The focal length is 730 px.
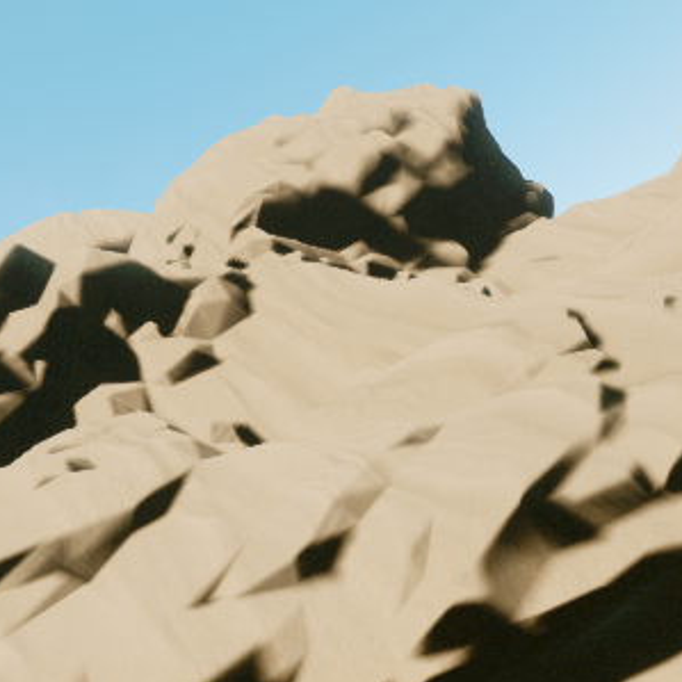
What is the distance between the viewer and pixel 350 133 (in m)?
24.4

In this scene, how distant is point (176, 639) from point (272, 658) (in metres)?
1.06

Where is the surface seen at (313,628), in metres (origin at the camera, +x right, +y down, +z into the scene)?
(-0.34, 3.07, 7.89)

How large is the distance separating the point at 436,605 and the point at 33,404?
10.2m

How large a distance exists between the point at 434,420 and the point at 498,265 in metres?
12.4

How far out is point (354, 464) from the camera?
8872mm

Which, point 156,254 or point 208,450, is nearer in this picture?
point 208,450

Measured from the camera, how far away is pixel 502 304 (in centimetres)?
1386

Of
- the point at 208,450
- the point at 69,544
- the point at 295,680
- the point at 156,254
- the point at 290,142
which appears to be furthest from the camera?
the point at 290,142

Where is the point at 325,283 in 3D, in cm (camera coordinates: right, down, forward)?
(-43, -126, 1596)

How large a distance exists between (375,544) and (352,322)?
7.38 metres

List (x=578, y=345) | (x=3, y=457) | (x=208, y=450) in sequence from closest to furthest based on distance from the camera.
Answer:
(x=578, y=345)
(x=208, y=450)
(x=3, y=457)

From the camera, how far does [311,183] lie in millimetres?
21102

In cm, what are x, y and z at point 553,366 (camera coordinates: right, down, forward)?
(291, 34, 1065)

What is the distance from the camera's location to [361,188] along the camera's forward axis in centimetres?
2250

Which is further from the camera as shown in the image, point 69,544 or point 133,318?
point 133,318

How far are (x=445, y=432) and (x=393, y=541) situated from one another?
201 centimetres

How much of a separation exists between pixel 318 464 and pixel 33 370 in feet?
27.0

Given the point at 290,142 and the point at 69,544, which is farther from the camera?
the point at 290,142

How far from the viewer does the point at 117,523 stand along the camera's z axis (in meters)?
9.34

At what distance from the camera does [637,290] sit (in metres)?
11.9

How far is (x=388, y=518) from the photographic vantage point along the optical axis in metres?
8.12

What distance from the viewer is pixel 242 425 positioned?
1341cm
